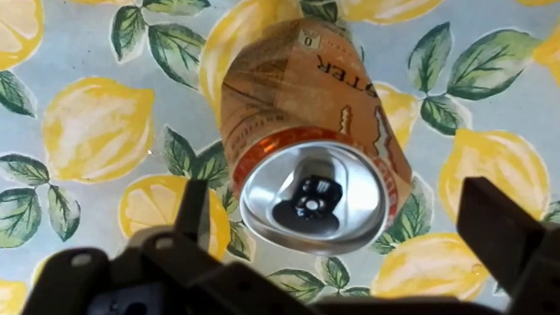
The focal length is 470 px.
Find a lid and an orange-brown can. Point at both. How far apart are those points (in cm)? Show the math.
Lid: at (313, 203), depth ≈ 16.3 cm
Orange-brown can: at (313, 152), depth ≈ 15.8 cm
Gap in the image plane ≈ 1.8 cm
Depth gap = 16.3 − 15.8 = 0.5 cm
Straight-line distance = √(gap in the image plane² + depth gap²) = √(1.8² + 0.5²) = 1.9 cm
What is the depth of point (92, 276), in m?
0.100
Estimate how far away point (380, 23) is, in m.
0.279
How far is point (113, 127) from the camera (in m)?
0.306
